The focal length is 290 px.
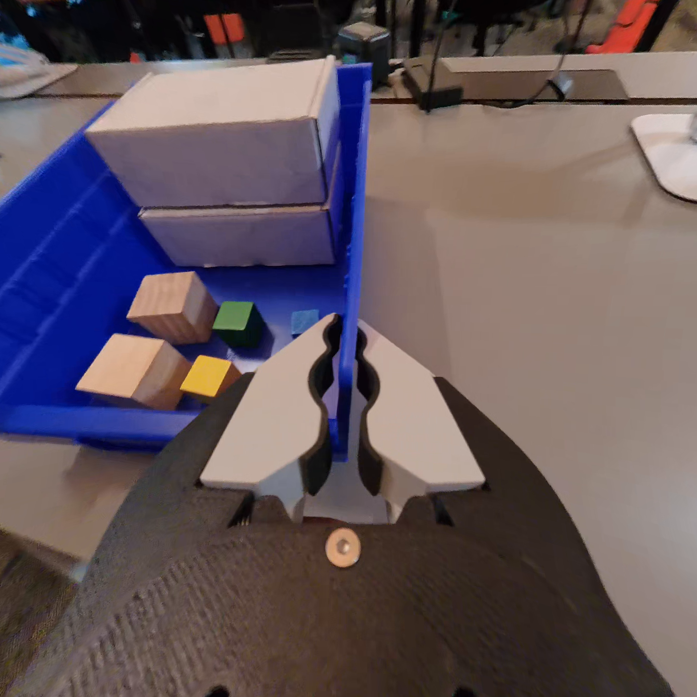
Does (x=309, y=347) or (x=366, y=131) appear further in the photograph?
(x=366, y=131)

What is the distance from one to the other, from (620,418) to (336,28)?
214.4 centimetres

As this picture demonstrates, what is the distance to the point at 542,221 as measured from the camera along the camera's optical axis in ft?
0.899

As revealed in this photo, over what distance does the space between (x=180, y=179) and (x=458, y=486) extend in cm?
25.8

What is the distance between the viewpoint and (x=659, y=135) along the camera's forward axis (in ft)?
1.055

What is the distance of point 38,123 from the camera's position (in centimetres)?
48.8

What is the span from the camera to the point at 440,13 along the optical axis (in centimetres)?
254.0

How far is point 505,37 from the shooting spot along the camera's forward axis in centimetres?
246.4

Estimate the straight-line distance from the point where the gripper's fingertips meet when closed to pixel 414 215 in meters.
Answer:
0.197

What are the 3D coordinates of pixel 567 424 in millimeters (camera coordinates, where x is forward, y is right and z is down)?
(180, 135, 47)

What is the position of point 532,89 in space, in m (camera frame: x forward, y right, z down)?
(0.410, 0.258, -0.363)

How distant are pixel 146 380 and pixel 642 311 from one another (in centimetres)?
34.2

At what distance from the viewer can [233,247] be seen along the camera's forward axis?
248 mm

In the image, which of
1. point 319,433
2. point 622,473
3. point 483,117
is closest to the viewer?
point 319,433

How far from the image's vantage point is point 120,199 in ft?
0.781

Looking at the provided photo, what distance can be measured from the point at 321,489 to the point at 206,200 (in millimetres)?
222

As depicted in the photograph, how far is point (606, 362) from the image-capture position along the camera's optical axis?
19.9 centimetres

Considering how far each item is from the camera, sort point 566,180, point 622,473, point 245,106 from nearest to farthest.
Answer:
point 622,473 < point 245,106 < point 566,180

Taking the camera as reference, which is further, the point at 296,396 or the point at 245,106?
the point at 245,106

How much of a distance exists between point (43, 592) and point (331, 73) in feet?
4.152

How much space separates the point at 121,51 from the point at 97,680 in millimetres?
2744

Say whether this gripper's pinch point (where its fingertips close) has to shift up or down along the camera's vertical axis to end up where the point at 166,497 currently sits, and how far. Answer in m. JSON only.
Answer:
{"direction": "down", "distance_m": 0.046}

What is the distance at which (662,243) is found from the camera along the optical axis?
24.7 centimetres

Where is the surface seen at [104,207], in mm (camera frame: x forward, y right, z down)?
(226, -189, -109)

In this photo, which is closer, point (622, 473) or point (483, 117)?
point (622, 473)

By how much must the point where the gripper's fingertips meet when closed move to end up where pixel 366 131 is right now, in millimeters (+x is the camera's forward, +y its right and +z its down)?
(33, 12, -123)

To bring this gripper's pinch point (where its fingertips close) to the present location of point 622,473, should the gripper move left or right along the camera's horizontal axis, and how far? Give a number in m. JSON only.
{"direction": "right", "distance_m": 0.154}
